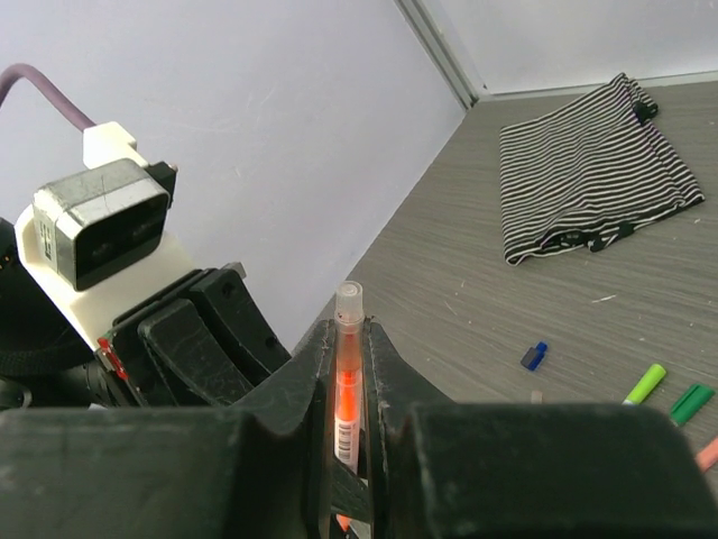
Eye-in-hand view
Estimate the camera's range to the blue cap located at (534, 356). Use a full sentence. The distance between the lens and the blue cap located at (534, 356) is 0.478 meters.
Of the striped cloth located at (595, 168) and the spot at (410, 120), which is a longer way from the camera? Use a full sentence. When the striped cloth located at (595, 168) and the spot at (410, 120) are compared by camera distance, the farther is the spot at (410, 120).
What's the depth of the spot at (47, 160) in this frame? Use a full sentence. The spot at (47, 160) lies at roughly 0.591 meters from the camera.
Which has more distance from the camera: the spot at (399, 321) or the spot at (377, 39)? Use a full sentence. Comparing the spot at (399, 321) and the spot at (377, 39), the more distant object is the spot at (377, 39).
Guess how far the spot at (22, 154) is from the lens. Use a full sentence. The camera is separated from the spot at (22, 154) by 0.575 meters.
